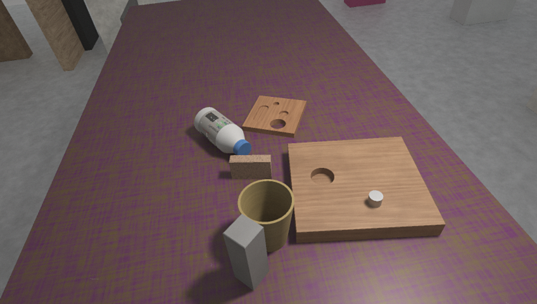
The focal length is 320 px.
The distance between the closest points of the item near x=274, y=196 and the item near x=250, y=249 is 0.007 m.
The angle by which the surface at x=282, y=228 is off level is 82 degrees.
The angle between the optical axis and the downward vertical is 47 degrees.
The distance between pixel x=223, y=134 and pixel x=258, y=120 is 0.110 m.
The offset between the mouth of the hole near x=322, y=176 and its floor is 0.014 m.
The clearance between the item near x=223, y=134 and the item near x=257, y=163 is 0.016 m.
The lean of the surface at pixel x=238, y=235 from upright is 90 degrees.
